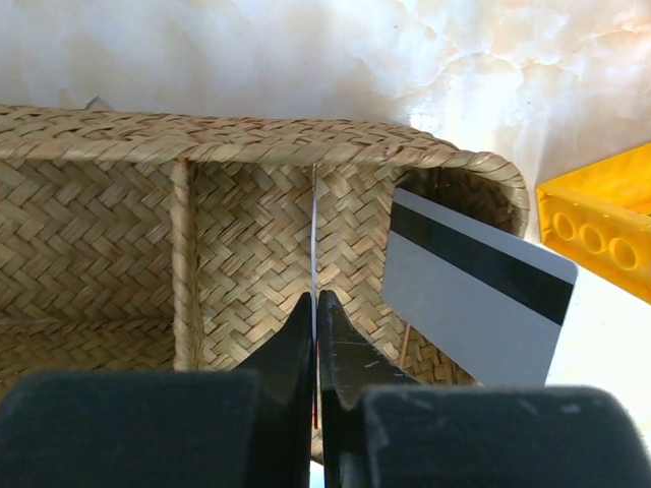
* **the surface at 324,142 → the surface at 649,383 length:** 27.6 cm
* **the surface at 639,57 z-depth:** 18.8 cm
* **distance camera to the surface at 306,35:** 16.0 cm
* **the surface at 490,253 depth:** 13.9 cm
